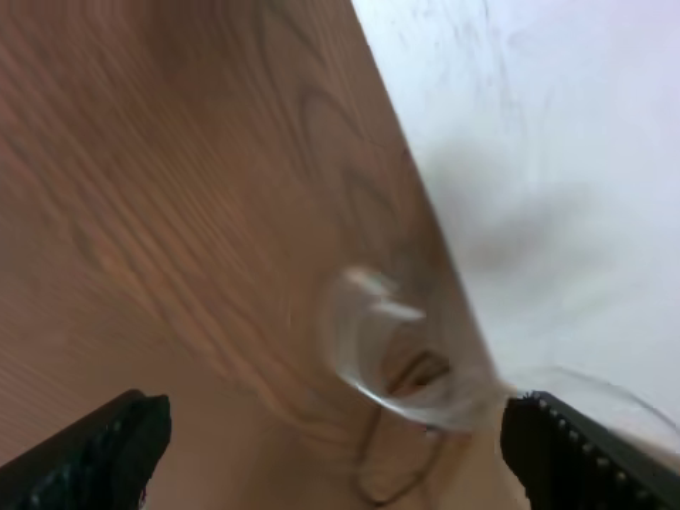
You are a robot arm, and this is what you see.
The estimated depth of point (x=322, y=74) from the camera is 457 mm.
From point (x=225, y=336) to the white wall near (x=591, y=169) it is 397 mm.
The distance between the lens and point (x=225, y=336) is 437 mm.
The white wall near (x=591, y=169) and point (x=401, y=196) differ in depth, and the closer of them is the white wall near (x=591, y=169).
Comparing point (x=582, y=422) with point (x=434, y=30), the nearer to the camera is point (x=582, y=422).
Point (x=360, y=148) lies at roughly 521 mm from the camera.
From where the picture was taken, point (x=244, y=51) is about 390 mm away.
